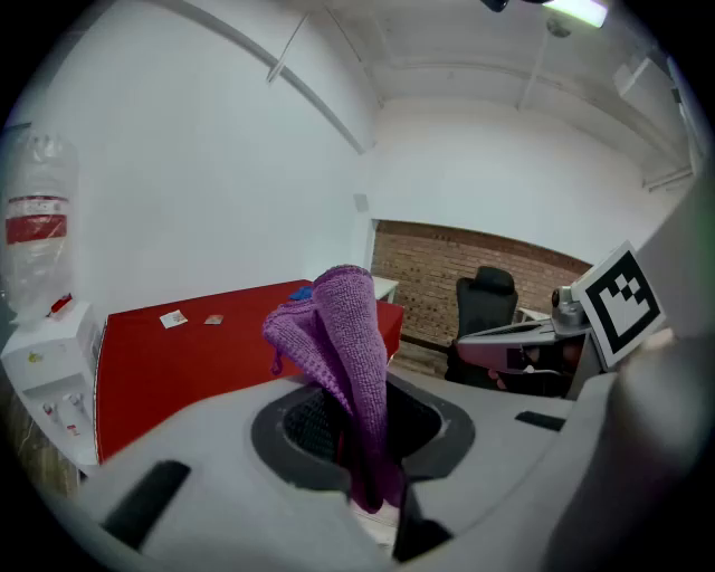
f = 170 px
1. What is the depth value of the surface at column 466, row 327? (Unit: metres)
1.086 metres
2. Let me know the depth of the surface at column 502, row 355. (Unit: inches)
4.8 inches
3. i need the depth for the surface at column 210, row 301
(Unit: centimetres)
63.4 centimetres
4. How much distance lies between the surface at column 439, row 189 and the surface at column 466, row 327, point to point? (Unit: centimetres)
148.1 centimetres
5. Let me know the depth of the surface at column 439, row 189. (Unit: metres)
1.627 metres
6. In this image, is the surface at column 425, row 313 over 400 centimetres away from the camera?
no
